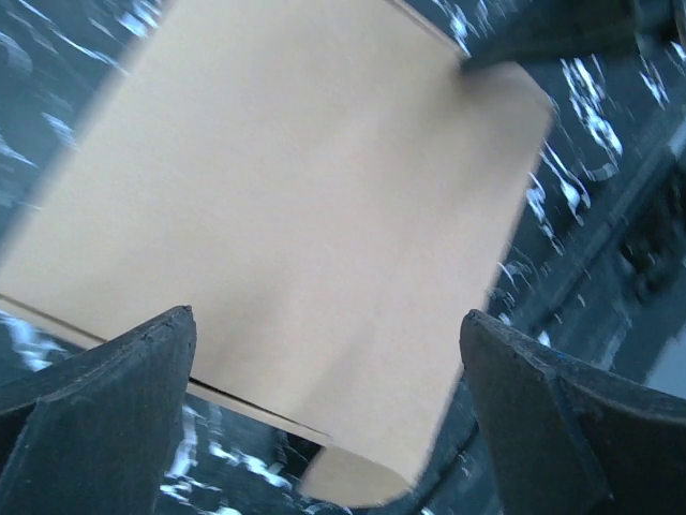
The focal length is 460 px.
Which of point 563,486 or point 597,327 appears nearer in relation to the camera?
point 563,486

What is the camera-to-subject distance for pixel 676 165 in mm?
476

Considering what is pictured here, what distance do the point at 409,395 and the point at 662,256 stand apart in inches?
12.99

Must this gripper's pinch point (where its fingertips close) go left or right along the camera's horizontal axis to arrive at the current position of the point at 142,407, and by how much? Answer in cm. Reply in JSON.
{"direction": "left", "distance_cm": 4.1}

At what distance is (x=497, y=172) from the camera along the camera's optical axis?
1.049 ft

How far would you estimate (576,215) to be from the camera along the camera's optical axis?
42.1 cm

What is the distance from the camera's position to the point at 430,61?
304 mm

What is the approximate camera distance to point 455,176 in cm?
30.9

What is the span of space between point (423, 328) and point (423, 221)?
2.71 inches

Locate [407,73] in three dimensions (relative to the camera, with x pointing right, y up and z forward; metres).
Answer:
(0.042, 0.118, 0.299)

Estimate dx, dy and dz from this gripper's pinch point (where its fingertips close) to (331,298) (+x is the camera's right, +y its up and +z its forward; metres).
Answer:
(-0.001, -0.006, 0.129)

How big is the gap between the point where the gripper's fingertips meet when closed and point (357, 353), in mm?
136

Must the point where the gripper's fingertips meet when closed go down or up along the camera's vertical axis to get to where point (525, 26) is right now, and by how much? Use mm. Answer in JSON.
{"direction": "up", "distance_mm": 144}

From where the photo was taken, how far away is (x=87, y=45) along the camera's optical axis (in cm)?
27.8

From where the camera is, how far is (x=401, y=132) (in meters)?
0.299

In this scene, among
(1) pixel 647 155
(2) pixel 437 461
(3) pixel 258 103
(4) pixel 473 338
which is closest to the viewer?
(4) pixel 473 338

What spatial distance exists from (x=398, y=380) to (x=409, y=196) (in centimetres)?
11.6

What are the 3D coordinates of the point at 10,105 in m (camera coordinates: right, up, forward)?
(-0.191, 0.087, 0.260)

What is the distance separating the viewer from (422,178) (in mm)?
303

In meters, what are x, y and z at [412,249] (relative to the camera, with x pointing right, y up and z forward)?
(0.044, 0.005, 0.298)

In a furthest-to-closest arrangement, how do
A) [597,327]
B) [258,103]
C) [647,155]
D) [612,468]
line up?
1. [647,155]
2. [597,327]
3. [258,103]
4. [612,468]

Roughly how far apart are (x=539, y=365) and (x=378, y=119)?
22.8 centimetres

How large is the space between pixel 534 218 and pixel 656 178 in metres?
0.169

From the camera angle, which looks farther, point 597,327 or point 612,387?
point 597,327

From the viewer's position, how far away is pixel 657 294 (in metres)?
0.452

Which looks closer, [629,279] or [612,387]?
[612,387]

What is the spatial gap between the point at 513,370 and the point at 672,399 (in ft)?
0.102
